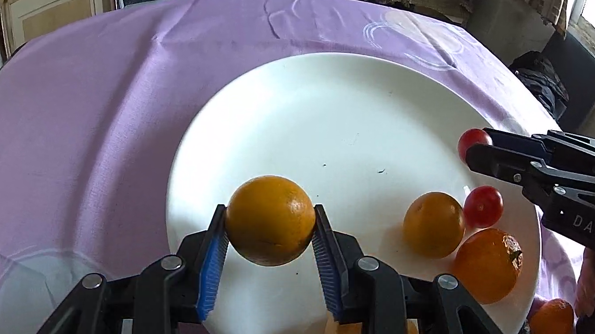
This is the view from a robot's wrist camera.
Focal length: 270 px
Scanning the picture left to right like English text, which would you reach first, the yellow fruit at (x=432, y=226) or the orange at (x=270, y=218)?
the orange
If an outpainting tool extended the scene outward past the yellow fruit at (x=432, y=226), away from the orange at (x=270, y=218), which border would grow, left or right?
right
